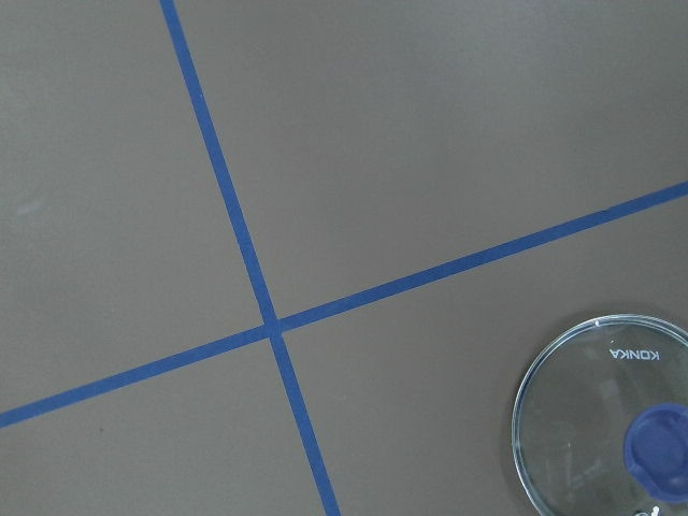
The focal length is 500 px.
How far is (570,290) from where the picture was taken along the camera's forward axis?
1.238ft

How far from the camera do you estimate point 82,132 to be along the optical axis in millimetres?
375

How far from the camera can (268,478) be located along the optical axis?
0.36m

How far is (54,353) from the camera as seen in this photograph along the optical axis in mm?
364

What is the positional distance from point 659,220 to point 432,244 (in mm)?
176

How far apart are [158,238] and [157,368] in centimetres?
9.6

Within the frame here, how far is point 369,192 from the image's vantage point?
0.38m

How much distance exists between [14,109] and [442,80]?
1.068 ft

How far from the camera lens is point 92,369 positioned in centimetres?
36.4

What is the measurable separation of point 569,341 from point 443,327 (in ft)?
0.31

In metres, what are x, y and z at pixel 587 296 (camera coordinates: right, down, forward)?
(0.184, 0.027, 0.378)

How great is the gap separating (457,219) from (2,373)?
1.161ft

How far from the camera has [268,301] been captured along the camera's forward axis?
0.37 meters

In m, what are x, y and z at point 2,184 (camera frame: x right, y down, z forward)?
(-0.255, -0.057, 0.371)

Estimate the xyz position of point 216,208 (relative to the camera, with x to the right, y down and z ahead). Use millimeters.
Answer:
(-95, -39, 374)

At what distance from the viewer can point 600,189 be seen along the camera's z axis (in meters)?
0.38

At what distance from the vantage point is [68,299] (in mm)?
367

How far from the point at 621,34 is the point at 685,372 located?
0.872ft
